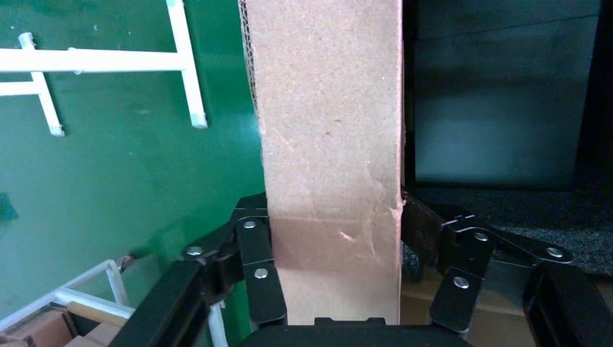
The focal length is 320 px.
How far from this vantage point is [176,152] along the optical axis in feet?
4.92

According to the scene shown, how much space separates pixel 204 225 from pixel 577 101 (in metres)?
1.58

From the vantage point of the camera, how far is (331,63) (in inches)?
4.41

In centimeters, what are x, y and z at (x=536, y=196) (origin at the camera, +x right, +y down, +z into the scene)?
(24.2, 2.1, 32.8)

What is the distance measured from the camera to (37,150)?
1.98 meters

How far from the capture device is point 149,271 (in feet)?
6.63

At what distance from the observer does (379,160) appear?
117 mm

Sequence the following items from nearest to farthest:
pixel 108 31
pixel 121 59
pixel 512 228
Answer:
pixel 512 228
pixel 121 59
pixel 108 31

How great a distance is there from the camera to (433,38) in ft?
1.06

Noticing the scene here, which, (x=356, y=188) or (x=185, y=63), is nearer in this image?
(x=356, y=188)

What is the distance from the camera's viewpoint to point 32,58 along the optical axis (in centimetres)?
73.1

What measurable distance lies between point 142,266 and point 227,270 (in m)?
2.24

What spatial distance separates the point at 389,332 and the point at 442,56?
1.070 ft

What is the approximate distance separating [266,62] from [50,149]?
239.0 centimetres

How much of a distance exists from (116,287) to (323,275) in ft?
7.25

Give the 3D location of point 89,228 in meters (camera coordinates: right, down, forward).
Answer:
(-1.451, 0.339, 2.082)

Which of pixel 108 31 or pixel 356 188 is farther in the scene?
pixel 108 31

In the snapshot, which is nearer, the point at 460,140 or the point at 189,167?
the point at 460,140

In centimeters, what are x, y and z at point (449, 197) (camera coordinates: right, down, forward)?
(16.3, 2.3, 36.1)

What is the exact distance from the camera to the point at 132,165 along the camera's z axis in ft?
5.48

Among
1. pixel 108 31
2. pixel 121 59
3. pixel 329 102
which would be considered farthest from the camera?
pixel 108 31

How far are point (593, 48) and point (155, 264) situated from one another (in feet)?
7.15

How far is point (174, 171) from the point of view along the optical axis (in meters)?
1.56
